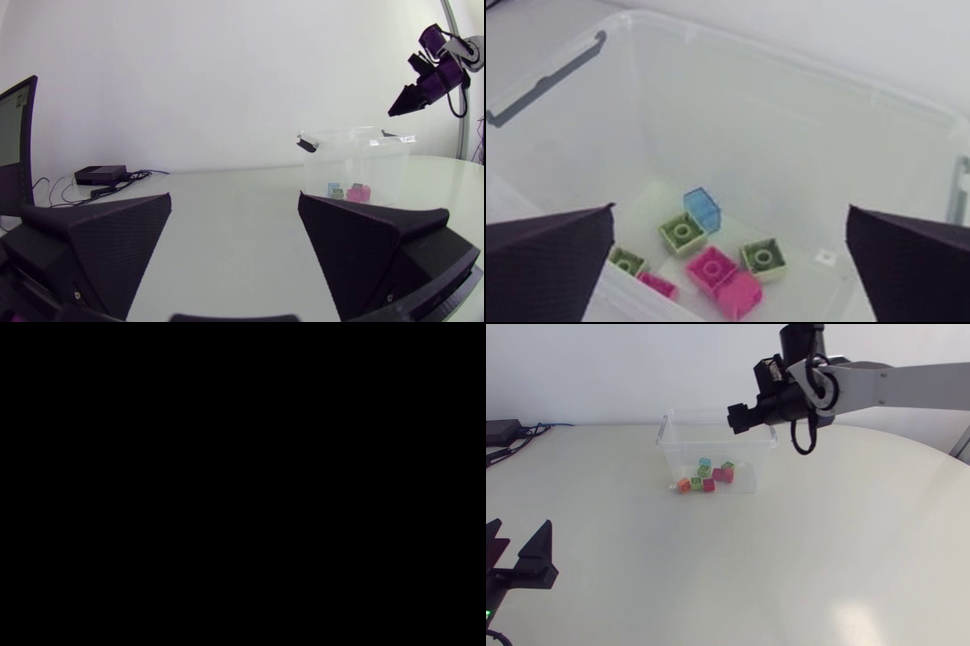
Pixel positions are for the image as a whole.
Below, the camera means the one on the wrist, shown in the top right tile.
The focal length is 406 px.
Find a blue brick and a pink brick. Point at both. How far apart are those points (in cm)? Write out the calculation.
Blue brick: pixel (700, 203), depth ≈ 34.9 cm
Pink brick: pixel (721, 278), depth ≈ 30.9 cm
Gap across the image ≈ 5.8 cm
Depth gap = 34.9 − 30.9 = 4.0 cm
Straight-line distance = √(gap across the image² + depth gap²) = √(5.8² + 4.0²) = 7.0 cm
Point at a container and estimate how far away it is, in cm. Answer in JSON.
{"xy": [769, 81], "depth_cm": 28.7}
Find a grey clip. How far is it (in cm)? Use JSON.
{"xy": [545, 81], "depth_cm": 26.6}
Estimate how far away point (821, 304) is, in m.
0.307
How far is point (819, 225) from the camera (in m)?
0.328
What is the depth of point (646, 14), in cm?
31.5
